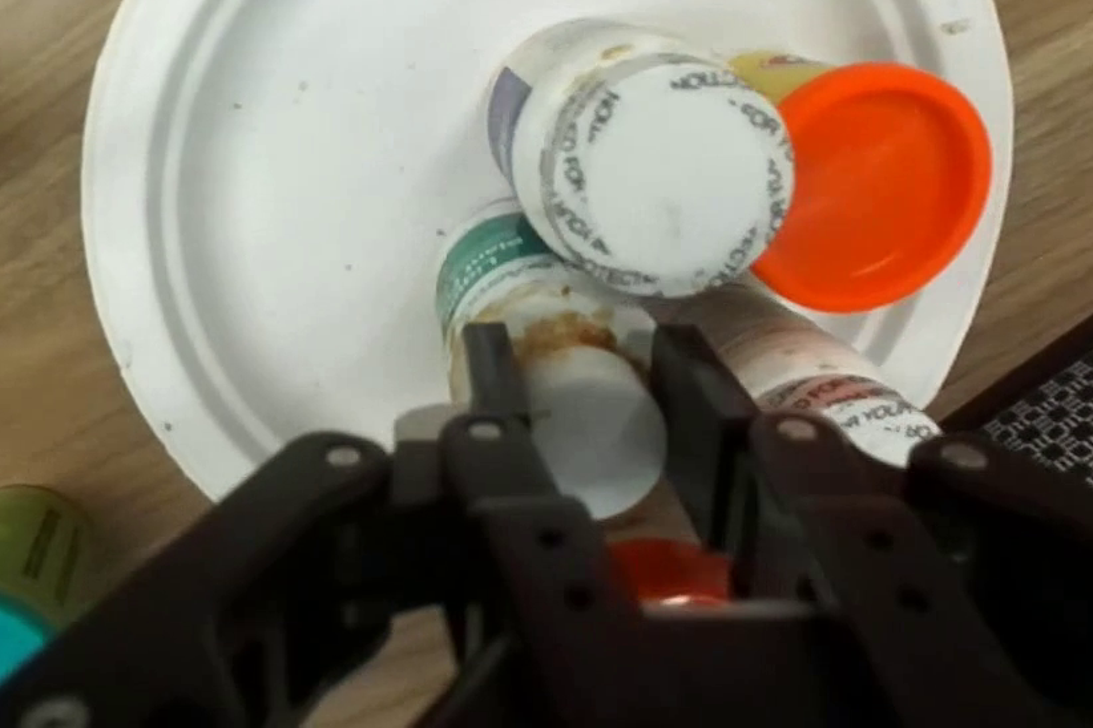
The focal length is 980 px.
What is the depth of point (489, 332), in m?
0.16
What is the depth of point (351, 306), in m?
0.26
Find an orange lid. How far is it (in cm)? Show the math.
Location: (870, 191)
Edge pixels: (859, 310), (896, 64)
Span in pixels = sqrt((896 - 859)^2 + (310 - 64)^2) = 249 px
Actual span ≈ 4.9 cm
Distance from the camera = focal length * actual span / span in pixels = 980 * 4.9 / 249 = 19.3 cm
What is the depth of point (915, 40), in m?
0.22
